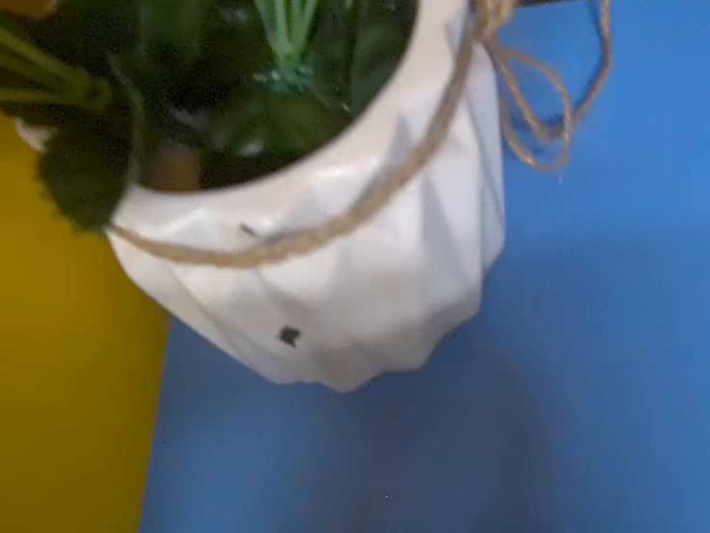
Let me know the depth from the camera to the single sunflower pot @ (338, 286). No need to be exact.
I'd estimate 119 mm.
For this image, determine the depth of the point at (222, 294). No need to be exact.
That's 118 mm.
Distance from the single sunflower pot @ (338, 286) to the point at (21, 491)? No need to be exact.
~74 mm
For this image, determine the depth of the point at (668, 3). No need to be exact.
I'd say 181 mm.
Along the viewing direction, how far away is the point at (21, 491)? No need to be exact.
Estimated at 135 mm.
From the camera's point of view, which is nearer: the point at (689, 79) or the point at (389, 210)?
It looks like the point at (389, 210) is nearer.
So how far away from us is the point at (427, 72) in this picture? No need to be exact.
Its depth is about 102 mm.
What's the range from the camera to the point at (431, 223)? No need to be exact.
It's about 118 mm away.
